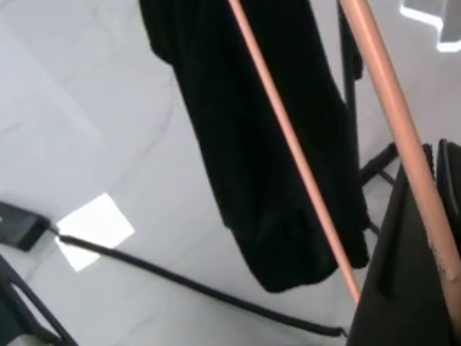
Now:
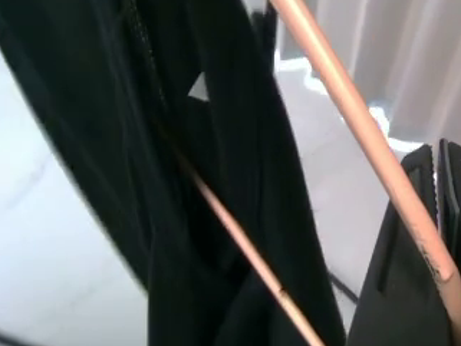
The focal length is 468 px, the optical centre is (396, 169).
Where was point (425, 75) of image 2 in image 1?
out of view
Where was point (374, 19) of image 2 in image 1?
out of view
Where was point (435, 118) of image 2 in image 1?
out of view
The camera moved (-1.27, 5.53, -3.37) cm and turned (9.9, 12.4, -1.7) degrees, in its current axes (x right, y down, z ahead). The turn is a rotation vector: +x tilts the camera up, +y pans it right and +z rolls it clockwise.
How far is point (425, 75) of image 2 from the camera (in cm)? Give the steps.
Same point in image 1: out of view, so can't triangulate
Estimated depth ≈ 140.1 cm
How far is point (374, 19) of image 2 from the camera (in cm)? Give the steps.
Same point in image 1: out of view, so can't triangulate
Estimated depth ≈ 142.2 cm
